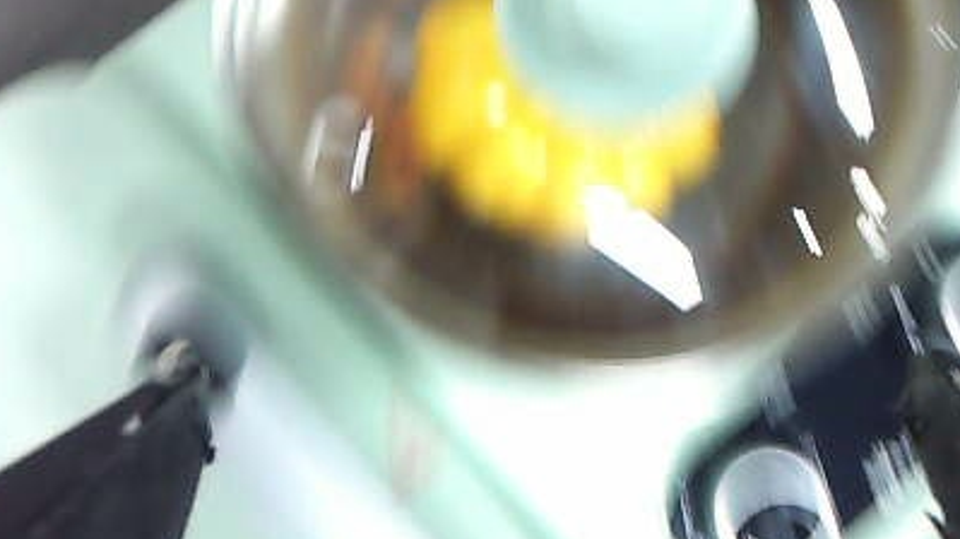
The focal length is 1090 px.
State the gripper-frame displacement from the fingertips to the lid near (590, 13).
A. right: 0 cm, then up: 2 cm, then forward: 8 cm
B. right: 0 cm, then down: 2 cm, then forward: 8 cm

A

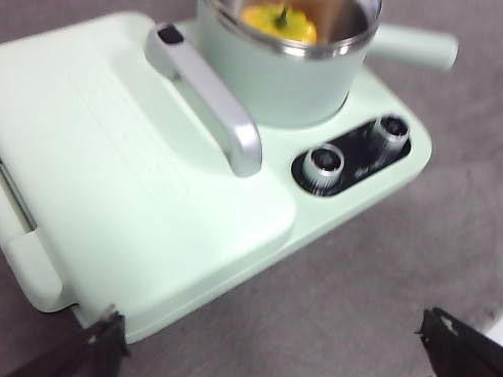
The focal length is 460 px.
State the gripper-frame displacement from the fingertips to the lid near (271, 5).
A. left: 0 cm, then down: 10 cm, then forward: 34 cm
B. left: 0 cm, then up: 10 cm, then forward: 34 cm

B

